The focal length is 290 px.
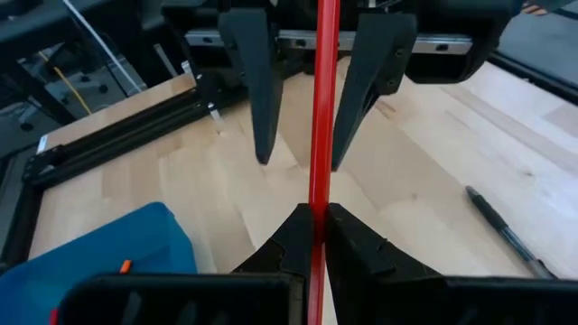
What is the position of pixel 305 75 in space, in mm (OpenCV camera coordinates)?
(25, -159, 514)

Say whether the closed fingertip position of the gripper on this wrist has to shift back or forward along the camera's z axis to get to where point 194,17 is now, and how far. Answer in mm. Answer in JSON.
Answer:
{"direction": "forward", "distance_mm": 69}

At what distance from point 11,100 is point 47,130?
78.1 cm

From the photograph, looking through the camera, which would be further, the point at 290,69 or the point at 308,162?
the point at 290,69

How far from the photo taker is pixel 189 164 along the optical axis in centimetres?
43.7

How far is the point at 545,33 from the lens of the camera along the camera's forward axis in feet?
5.099

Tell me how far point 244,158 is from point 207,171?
5.6 cm

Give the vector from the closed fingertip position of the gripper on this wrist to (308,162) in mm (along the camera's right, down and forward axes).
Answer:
(12, -22, 278)

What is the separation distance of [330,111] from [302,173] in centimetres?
28.1

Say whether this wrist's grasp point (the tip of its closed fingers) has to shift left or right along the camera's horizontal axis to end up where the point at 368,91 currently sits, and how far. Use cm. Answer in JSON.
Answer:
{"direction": "right", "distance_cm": 2.8}

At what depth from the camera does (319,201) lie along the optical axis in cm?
10.0

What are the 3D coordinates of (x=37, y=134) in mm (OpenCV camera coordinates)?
(-1944, -240, 2212)

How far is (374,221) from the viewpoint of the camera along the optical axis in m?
0.315

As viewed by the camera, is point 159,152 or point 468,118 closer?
point 468,118

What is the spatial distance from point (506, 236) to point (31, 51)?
3.067ft

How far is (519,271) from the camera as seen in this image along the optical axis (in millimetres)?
254

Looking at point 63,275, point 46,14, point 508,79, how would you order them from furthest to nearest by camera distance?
point 46,14 > point 508,79 > point 63,275

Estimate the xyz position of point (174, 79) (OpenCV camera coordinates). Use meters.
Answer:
(-0.239, -0.175, 0.594)

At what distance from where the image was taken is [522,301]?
35 millimetres

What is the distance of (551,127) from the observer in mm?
340

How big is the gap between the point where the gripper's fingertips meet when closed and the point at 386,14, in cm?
10.5

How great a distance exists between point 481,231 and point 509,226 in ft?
0.087

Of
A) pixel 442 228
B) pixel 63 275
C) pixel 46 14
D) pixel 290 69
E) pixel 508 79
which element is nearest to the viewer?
pixel 442 228

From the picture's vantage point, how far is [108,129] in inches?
20.16

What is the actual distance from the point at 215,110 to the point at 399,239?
0.343 metres

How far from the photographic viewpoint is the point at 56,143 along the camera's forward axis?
1.781 ft

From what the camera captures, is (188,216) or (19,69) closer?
(188,216)
